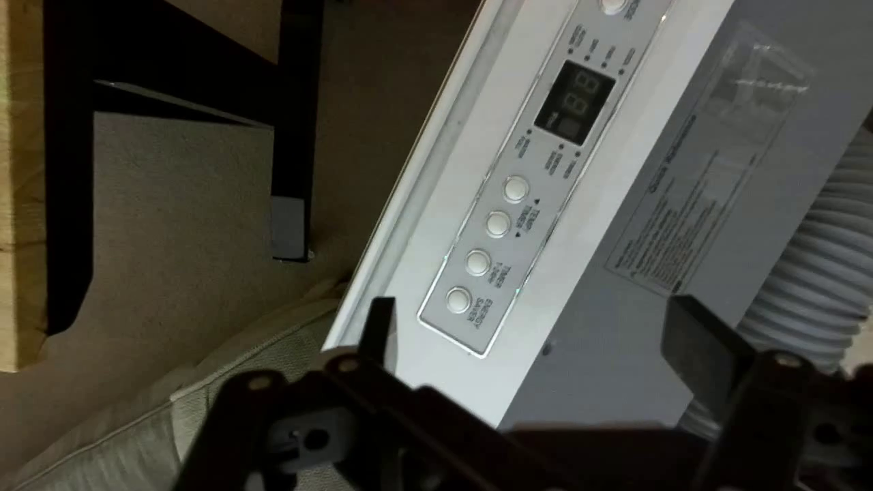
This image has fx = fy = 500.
Query: Taking error as where the robot ended minus where it should be, in image x increasing rightward: if it should be at the ribbed hose located at <807, 312> but ended at the lowest visible button located at <459, 295>, is the error positive or negative?
Result: negative
Query: If the dark display located at <577, 97> rolls and bumps the ribbed hose located at <807, 312>, does the ribbed hose located at <807, 312> get pushed left or right as the camera sees it?
Result: right
Query: If every pixel's y were replaced by height minus y, which side would the dark display located at <577, 97> land on, right or left?
Result: right
